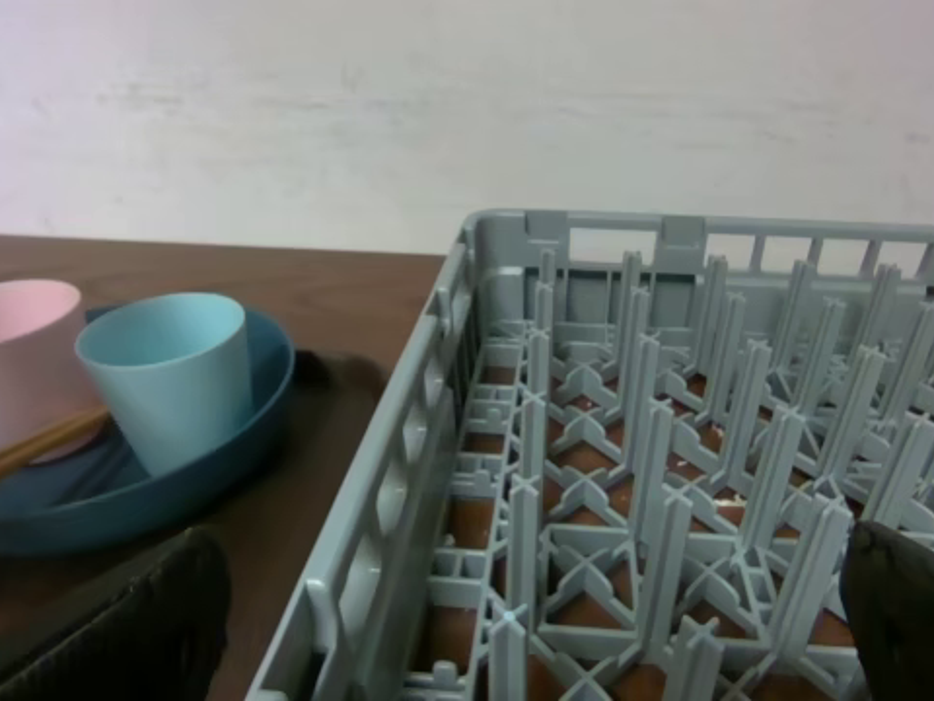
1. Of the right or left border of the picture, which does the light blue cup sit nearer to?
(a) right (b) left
(b) left
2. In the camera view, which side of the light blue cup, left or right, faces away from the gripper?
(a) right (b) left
(b) left
